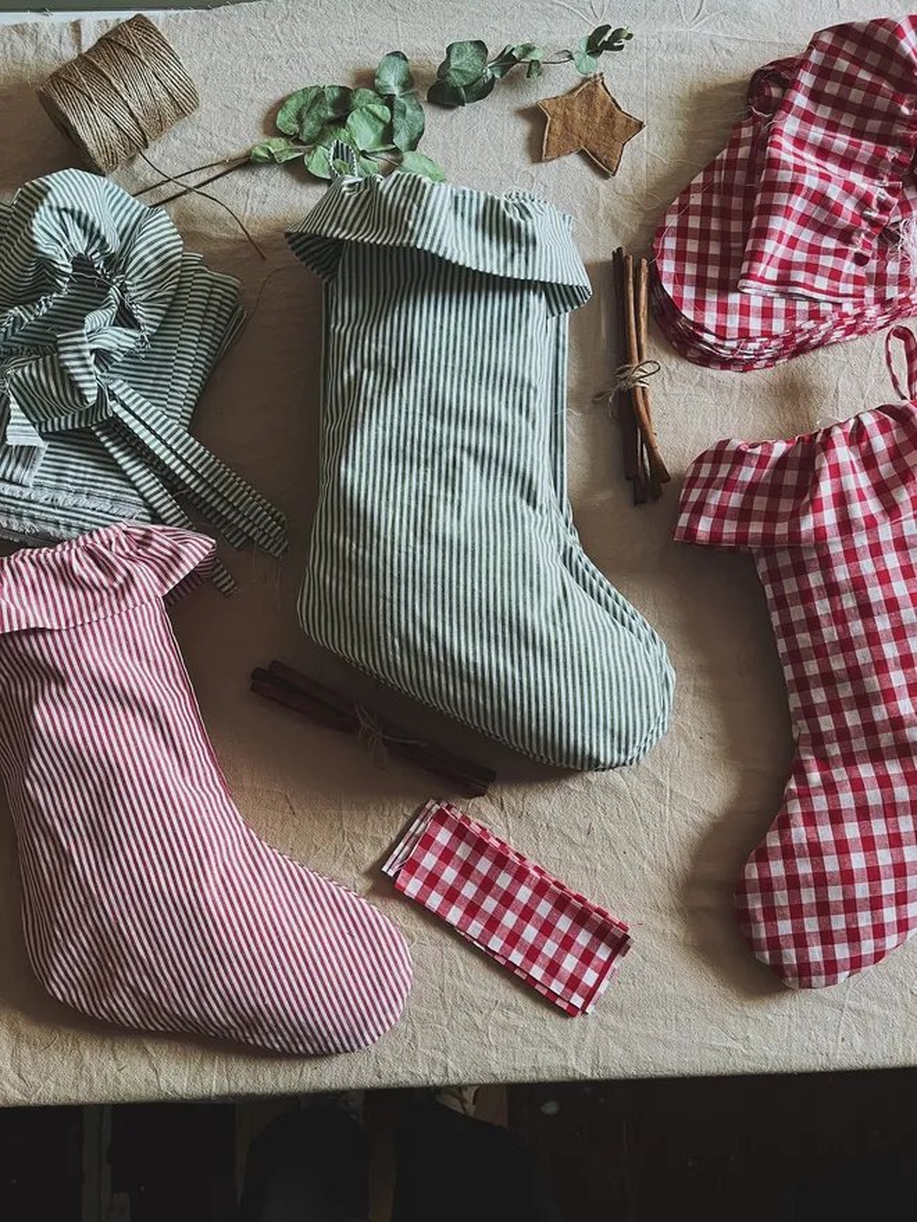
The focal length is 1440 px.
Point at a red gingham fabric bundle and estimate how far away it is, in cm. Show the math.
Position in the image: (510, 907)
Edges: (407, 832), (607, 979)
Size in pixels = √((607 − 407)² + (979 − 832)²) = 248 px
Physical size ≈ 15.9 cm
Distance = focal length × physical size ÷ size in pixels = 1440 × 15.9 ÷ 248 = 92.3 cm
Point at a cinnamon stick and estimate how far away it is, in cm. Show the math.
Position in the image: (628, 393)
Edges: (625, 252), (639, 504)
Size in pixels = √((639 − 625)² + (504 − 252)²) = 252 px
Physical size ≈ 16.9 cm
Distance = focal length × physical size ÷ size in pixels = 1440 × 16.9 ÷ 252 = 96.6 cm
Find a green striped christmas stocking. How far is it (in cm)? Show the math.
Position in the image: (463, 474)
Edges: (392, 178), (538, 757)
Size in pixels = √((538 − 392)² + (757 − 178)²) = 597 px
Physical size ≈ 37.1 cm
Distance = focal length × physical size ÷ size in pixels = 1440 × 37.1 ÷ 597 = 89.5 cm
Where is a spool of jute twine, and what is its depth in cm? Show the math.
Position in the image: (120, 95)
Edges: (65, 135), (174, 52)
Size in pixels = √((174 − 65)² + (135 − 52)²) = 137 px
Physical size ≈ 9.1 cm
Distance = focal length × physical size ÷ size in pixels = 1440 × 9.1 ÷ 137 = 95.6 cm
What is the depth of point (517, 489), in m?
0.901
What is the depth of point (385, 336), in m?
0.902
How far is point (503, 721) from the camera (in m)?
0.882
